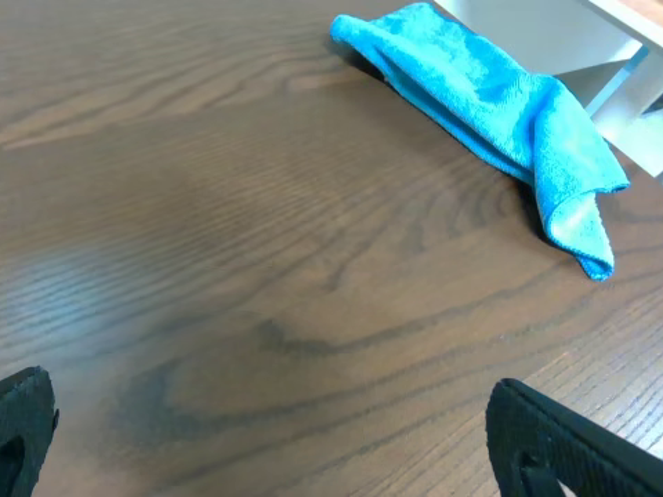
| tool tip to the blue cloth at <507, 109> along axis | 31.2 centimetres |
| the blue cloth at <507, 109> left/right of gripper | right |
